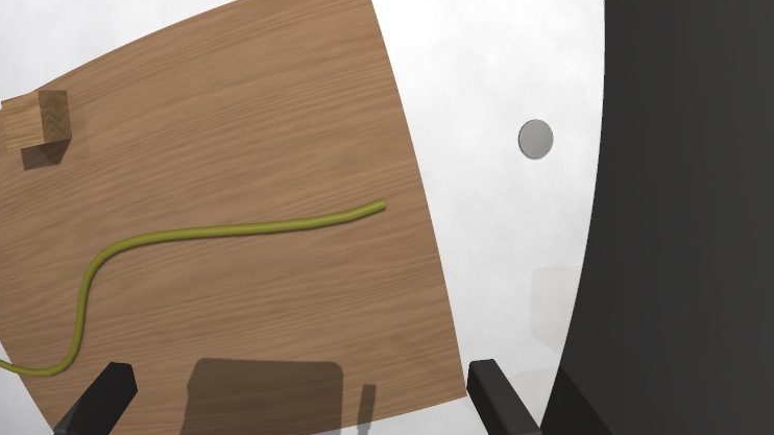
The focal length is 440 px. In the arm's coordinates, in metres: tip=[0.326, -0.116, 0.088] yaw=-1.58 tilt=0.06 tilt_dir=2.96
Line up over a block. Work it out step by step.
Block: at (35, 119)
Spot straight below the gripper: (318, 214)
Offset right in the picture ≈ -0.164 m
Offset up in the picture ≈ 0.069 m
Picture right, in the arm's axes = (cos(yaw), sin(yaw)) = (cos(-1.58), sin(-1.58)) = (-0.009, -1.000)
Picture up, in the arm's axes = (-sin(yaw), cos(yaw)) = (1.000, -0.009)
Move = offset right × picture right + offset up × picture up = -0.164 × (-0.009, -1.000) + 0.069 × (1.000, -0.009) = (0.070, 0.163) m
New position = tip + move = (0.326, -0.116) + (0.070, 0.163) = (0.396, 0.047) m
Distance to move = √(0.070² + 0.163²) = 0.177 m
Already lined up (within 0.02 m)? 0.177 ≥ 0.02, so no
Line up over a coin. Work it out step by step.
Coin: at (535, 139)
Spot straight below the gripper: (318, 214)
Offset right in the picture ≈ 0.133 m
Offset up in the picture ≈ 0.043 m
Picture right, in the arm's axes = (cos(yaw), sin(yaw)) = (cos(-1.58), sin(-1.58)) = (-0.009, -1.000)
Picture up, in the arm's axes = (-sin(yaw), cos(yaw)) = (1.000, -0.009)
Move = offset right × picture right + offset up × picture up = 0.133 × (-0.009, -1.000) + 0.043 × (1.000, -0.009) = (0.042, -0.133) m
New position = tip + move = (0.326, -0.116) + (0.042, -0.133) = (0.368, -0.249) m
Distance to move = √(0.042² + (-0.133)²) = 0.139 m
Already lined up (within 0.02 m)? 0.139 ≥ 0.02, so no
